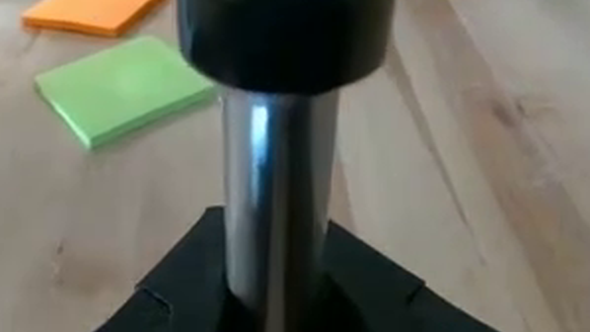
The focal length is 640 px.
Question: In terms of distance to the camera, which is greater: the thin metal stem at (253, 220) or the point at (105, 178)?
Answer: That's the point at (105, 178).

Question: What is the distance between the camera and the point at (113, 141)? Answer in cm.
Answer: Roughly 30.1 cm from the viewpoint.

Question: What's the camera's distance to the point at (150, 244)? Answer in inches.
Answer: Around 9.9 in.

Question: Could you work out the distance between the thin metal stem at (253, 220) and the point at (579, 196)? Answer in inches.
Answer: They're about 9.3 in apart.

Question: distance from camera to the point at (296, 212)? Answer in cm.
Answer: About 6.8 cm from the camera.

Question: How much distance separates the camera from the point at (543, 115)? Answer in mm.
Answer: I'd say 315 mm.

